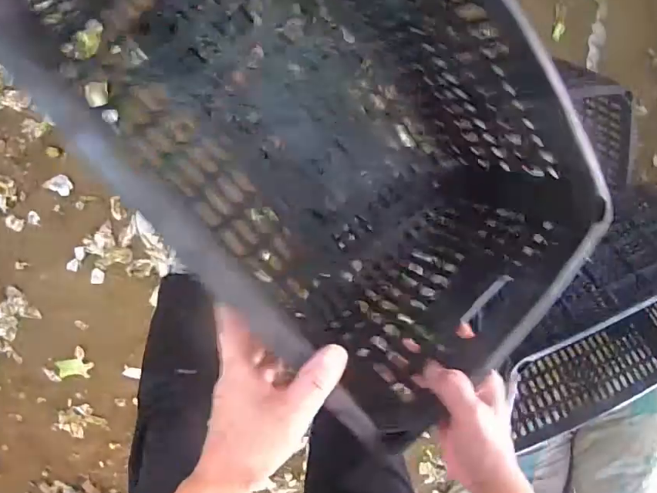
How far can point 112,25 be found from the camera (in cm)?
38.4

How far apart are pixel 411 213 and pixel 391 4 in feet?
0.747

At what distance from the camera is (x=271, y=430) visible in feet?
0.893

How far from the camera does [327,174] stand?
1.619 ft

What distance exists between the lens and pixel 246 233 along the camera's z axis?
1.548 ft

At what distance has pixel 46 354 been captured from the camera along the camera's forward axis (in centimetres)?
95.2

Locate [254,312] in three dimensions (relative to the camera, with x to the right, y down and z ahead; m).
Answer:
(-0.075, 0.067, 0.477)

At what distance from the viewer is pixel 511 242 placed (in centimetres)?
44.2

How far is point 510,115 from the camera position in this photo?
15.99 inches

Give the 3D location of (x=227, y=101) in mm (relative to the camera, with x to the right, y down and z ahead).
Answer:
(-93, -142, 439)

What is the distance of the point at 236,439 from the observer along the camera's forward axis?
0.272m

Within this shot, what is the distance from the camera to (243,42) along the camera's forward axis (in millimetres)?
435

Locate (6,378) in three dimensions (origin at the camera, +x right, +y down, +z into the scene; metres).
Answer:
(-0.796, 0.330, 0.960)
